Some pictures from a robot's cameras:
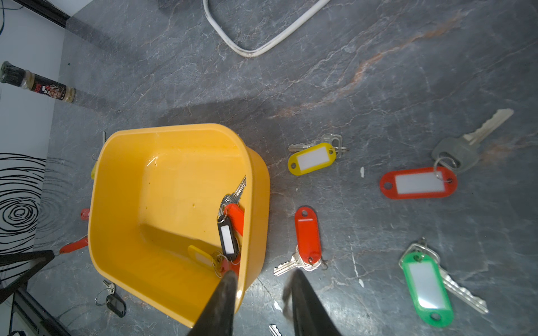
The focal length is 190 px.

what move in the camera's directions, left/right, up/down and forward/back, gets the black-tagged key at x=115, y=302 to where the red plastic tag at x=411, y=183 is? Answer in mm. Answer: right: 366 mm; up: 198 mm; back: 160 mm
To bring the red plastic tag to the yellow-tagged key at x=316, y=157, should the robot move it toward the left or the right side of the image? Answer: left
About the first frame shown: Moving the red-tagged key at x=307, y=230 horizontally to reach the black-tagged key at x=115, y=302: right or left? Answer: left
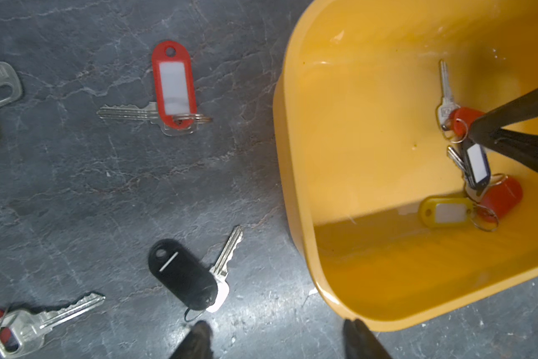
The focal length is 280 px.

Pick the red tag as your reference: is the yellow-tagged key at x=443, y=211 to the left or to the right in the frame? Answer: right
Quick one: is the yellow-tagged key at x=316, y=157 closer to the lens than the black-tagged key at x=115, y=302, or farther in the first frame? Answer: closer
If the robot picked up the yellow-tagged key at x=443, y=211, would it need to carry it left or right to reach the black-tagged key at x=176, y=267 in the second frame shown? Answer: left
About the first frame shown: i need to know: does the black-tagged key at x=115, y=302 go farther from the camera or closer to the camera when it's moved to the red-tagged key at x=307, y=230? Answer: closer
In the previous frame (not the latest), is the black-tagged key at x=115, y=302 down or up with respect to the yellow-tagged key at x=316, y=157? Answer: down
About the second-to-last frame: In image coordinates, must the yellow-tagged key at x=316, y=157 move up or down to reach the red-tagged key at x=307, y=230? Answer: down
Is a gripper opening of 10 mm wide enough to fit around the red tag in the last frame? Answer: no
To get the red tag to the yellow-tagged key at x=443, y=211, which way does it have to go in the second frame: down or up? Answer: down
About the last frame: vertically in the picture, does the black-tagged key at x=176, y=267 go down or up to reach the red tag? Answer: up
